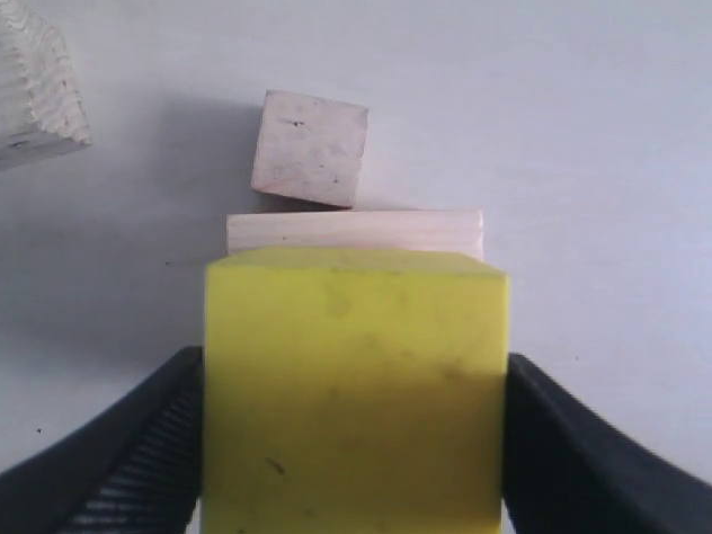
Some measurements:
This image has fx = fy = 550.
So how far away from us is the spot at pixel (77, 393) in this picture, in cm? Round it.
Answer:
From the viewpoint of this photo, the spot at pixel (77, 393) is 24 centimeters away.
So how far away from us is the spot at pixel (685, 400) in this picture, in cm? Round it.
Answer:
From the viewpoint of this photo, the spot at pixel (685, 400) is 27 centimeters away.
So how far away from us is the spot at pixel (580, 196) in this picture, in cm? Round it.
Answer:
From the viewpoint of this photo, the spot at pixel (580, 196) is 26 centimeters away.
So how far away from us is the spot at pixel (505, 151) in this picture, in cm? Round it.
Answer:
From the viewpoint of this photo, the spot at pixel (505, 151) is 25 centimeters away.
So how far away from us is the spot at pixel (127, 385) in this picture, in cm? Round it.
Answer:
From the viewpoint of this photo, the spot at pixel (127, 385) is 25 centimeters away.
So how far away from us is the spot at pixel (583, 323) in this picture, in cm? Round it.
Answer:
From the viewpoint of this photo, the spot at pixel (583, 323) is 26 centimeters away.
